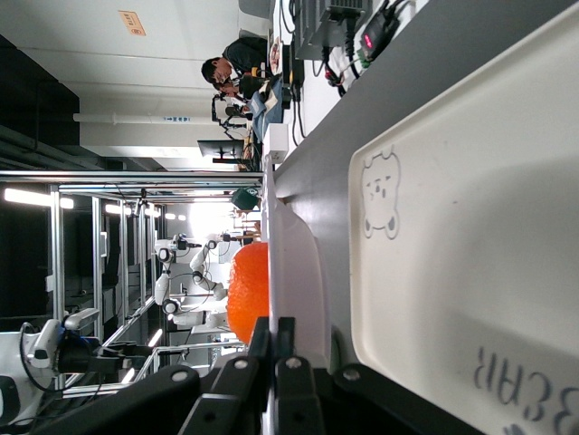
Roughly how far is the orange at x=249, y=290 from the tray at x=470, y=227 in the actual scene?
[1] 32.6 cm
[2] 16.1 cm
[2] 16.1 cm
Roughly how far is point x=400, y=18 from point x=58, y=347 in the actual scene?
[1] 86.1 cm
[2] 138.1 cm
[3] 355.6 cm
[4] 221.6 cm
[1] 86.1 cm
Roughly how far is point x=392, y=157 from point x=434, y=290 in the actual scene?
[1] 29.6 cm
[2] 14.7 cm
[2] 14.7 cm
